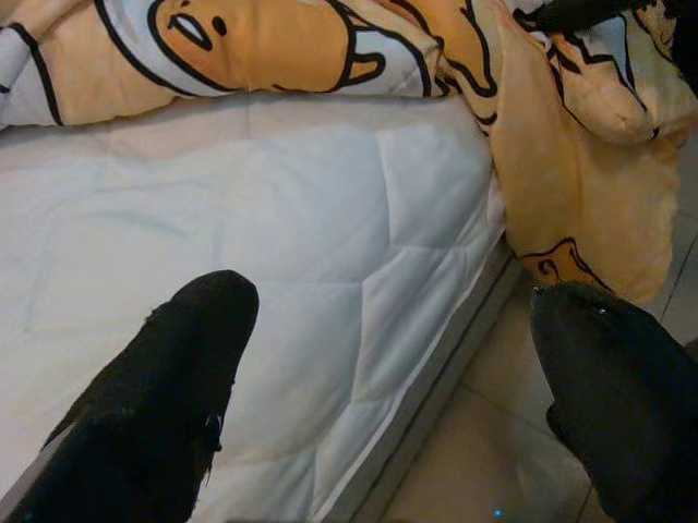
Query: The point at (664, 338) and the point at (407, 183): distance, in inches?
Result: approx. 9.8 inches
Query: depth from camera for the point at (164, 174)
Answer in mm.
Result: approx. 309 millimeters
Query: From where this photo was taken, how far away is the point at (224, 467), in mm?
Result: approx. 250 millimeters
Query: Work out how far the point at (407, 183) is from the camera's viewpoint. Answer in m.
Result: approx. 0.310 meters
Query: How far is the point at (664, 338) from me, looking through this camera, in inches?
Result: approx. 2.8 inches
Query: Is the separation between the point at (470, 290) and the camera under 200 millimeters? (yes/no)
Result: no
